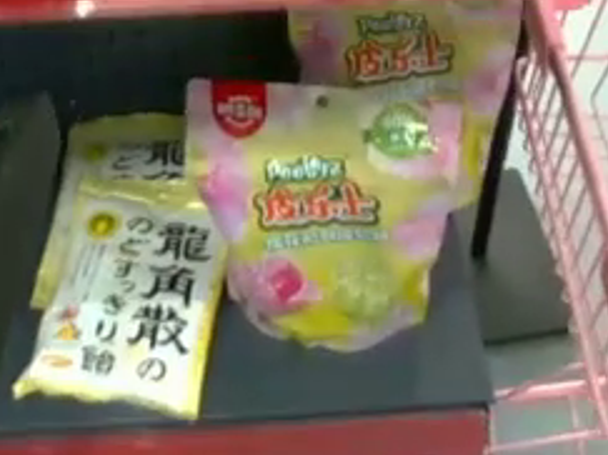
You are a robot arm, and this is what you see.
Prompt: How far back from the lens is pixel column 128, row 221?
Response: About 64.9 cm.

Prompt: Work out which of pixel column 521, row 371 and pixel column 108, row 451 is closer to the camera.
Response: Pixel column 108, row 451.

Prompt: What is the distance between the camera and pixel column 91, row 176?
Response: About 68.4 cm.

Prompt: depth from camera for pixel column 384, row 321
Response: About 59.3 cm.

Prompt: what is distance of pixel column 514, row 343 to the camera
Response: About 116.7 cm.

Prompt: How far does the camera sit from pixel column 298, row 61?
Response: About 63.5 cm.

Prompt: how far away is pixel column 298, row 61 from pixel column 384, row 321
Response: About 20.9 cm.

